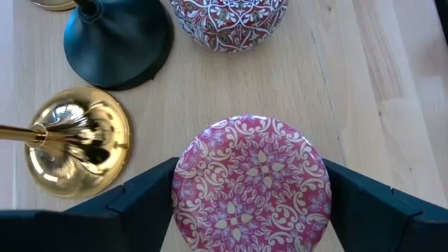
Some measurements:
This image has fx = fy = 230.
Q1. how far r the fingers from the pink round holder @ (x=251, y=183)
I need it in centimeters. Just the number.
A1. 2.0

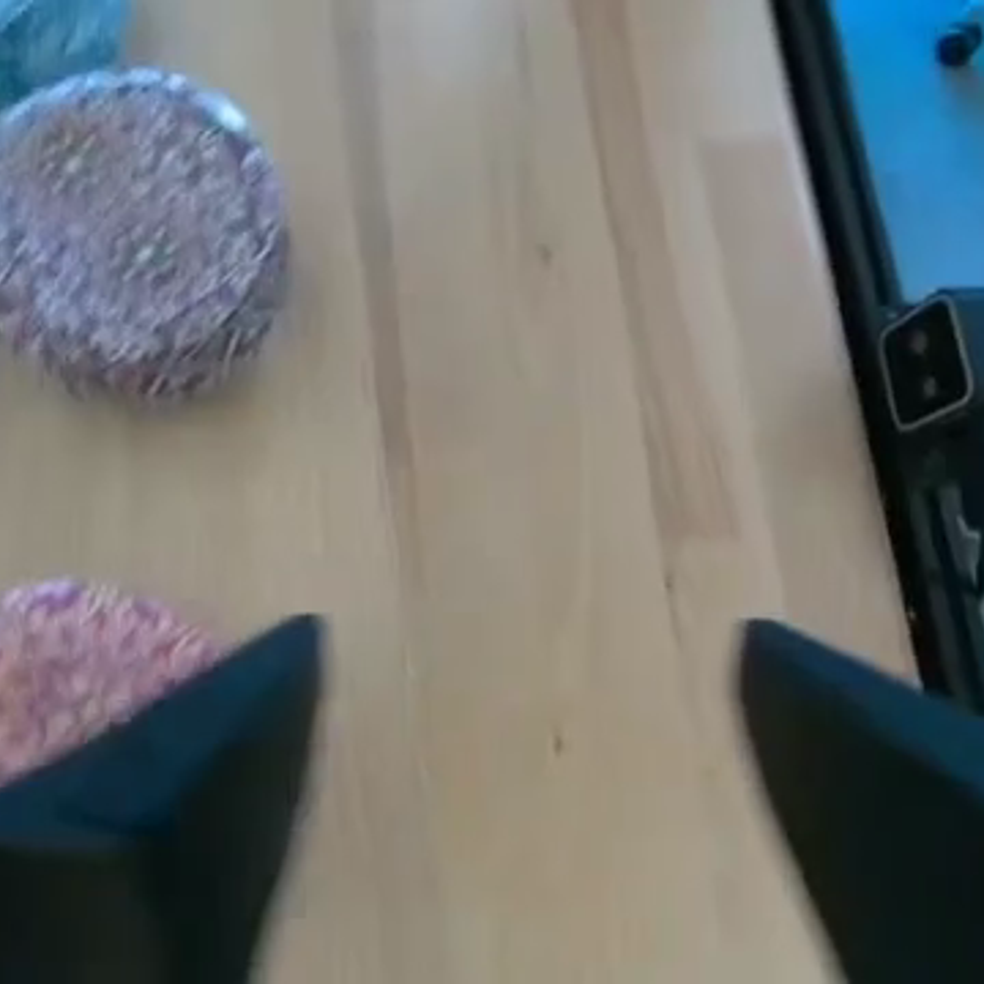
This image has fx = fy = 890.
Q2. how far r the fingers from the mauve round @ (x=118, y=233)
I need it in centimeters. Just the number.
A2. 11.6

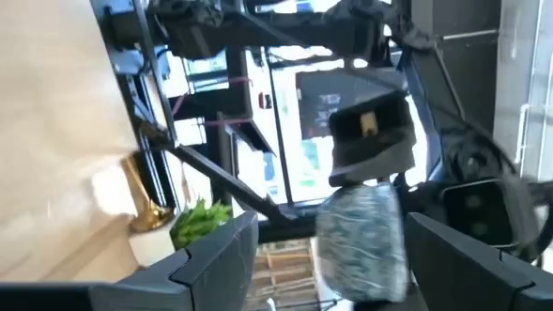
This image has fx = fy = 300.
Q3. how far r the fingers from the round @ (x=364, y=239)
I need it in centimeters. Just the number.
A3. 4.0

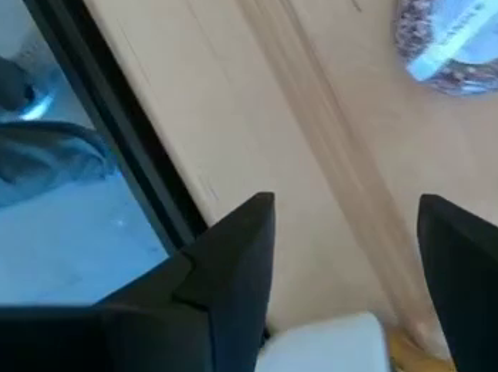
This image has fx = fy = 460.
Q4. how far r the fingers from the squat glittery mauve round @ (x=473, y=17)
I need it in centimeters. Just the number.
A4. 10.5

